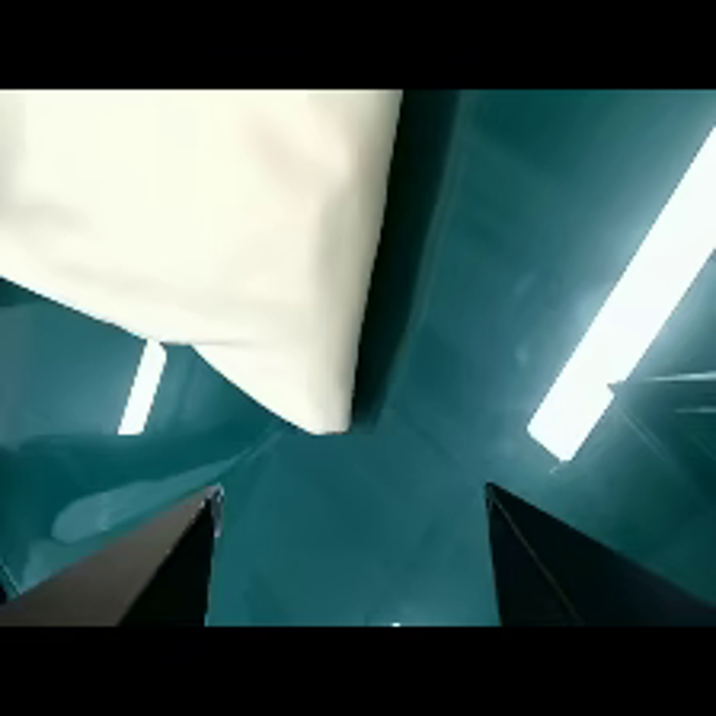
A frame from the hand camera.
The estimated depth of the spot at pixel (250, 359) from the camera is 24.6 cm.
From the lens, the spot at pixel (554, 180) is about 19.4 cm away.
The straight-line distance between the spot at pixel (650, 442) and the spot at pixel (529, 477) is 3.7 cm.
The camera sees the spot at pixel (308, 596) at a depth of 29.1 cm.
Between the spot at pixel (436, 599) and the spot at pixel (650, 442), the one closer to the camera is the spot at pixel (650, 442).
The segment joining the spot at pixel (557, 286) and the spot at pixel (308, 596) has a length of 15.9 cm.
